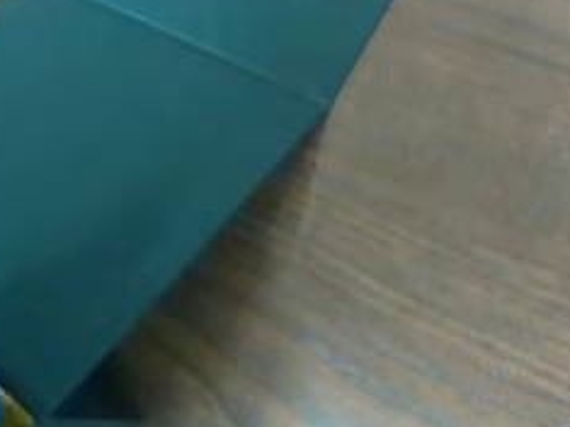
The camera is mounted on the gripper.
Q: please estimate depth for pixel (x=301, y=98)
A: approx. 36.6 cm
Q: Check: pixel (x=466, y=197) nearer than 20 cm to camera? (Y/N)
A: N
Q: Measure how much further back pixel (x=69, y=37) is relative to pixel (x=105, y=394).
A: approx. 5.3 cm
